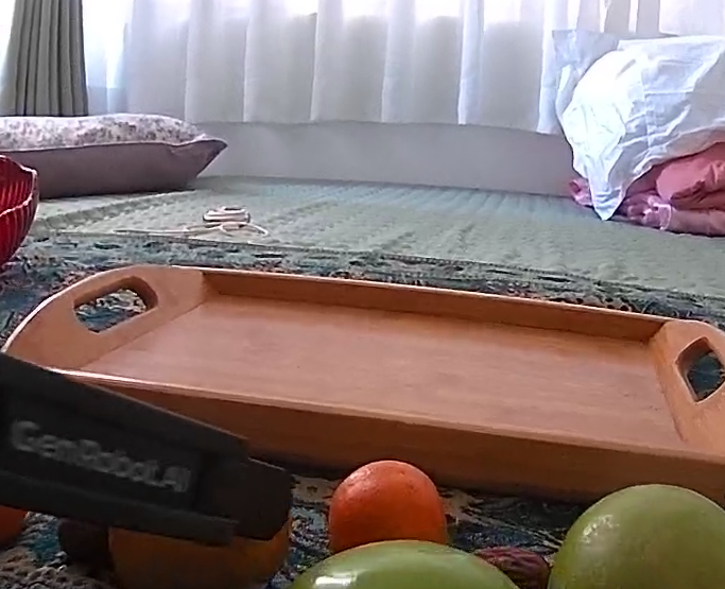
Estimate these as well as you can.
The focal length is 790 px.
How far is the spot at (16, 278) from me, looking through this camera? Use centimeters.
Roughly 63.9 cm from the viewpoint.
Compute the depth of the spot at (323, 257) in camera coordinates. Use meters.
Approximately 0.765 m.
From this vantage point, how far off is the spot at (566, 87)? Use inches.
About 67.1 in from the camera.
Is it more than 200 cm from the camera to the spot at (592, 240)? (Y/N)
N.
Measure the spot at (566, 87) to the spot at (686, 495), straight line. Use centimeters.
I get 165.1 cm.
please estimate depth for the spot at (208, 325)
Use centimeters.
The camera is 48.4 cm from the spot at (208, 325).
